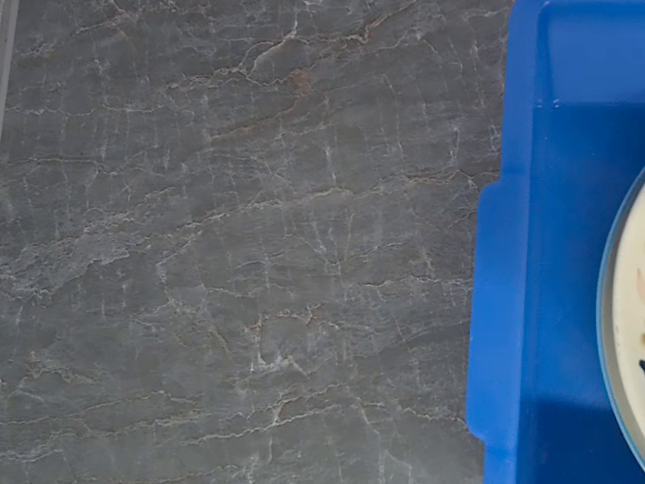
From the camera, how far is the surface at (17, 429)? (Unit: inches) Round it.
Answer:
16 in
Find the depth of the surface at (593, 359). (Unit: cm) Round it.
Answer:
24 cm
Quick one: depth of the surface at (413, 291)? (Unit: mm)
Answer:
297 mm
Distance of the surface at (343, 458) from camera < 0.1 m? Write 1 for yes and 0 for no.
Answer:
0
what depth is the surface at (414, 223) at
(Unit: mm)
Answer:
301 mm
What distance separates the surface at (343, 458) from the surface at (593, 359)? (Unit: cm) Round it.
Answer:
15 cm
